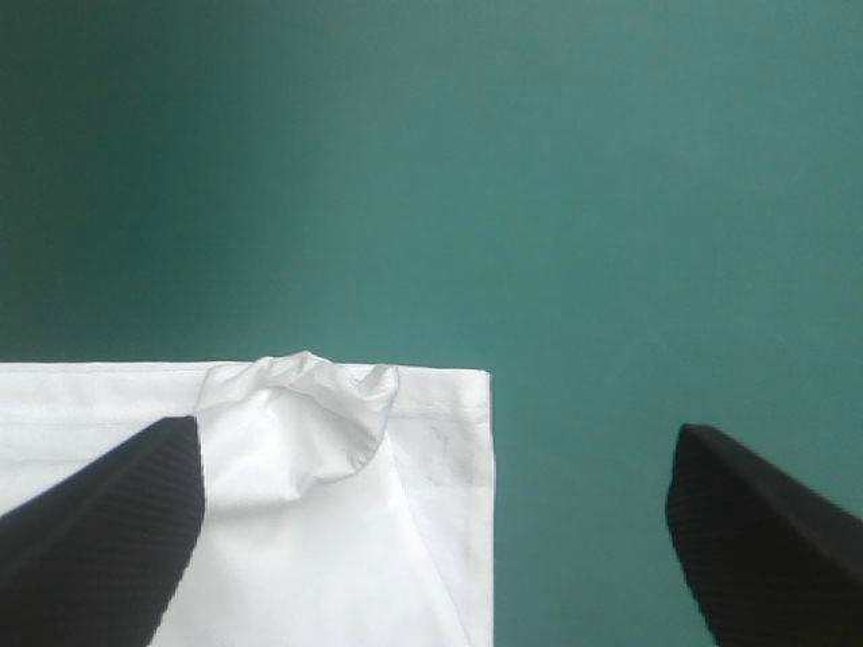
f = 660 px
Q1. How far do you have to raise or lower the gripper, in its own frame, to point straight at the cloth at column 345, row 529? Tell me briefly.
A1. Shift 0.113 meters down.

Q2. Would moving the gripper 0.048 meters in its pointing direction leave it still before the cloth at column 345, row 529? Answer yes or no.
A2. yes

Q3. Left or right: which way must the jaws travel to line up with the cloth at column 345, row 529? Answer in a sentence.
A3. From the hand's current position, the cloth at column 345, row 529 is to the left.

